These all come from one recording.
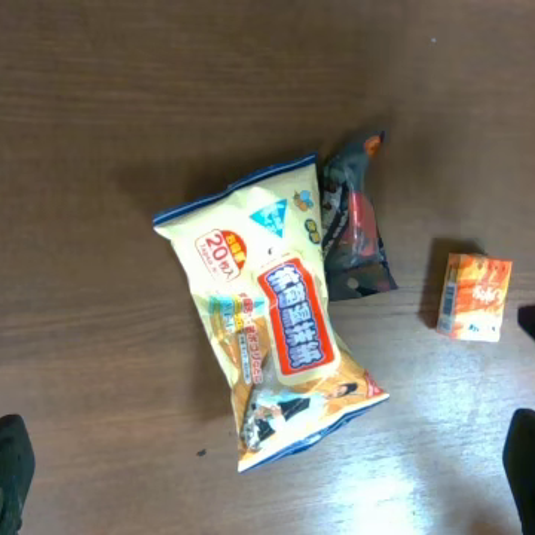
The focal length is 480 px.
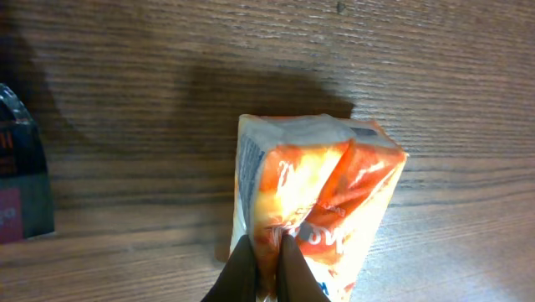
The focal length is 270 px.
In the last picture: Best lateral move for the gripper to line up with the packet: left.
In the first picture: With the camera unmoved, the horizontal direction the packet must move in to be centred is left.
